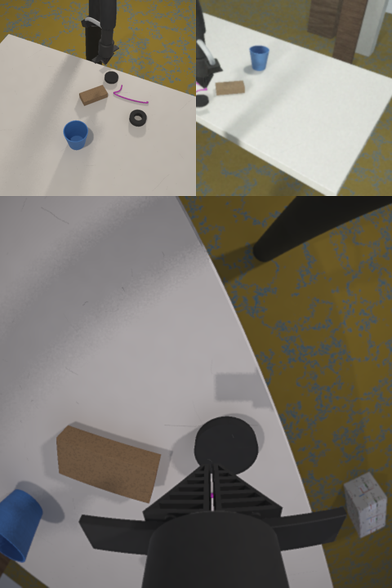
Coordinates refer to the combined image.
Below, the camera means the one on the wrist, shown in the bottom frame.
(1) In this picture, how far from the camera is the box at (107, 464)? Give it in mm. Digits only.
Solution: 219
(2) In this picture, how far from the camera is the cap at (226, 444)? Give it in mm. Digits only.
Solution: 214
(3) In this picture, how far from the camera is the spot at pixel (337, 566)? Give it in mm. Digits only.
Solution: 1636
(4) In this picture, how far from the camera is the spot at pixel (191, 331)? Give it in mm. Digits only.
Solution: 194
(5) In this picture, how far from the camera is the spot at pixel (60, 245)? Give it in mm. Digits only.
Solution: 171
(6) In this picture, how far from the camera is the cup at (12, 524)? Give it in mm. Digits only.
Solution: 236
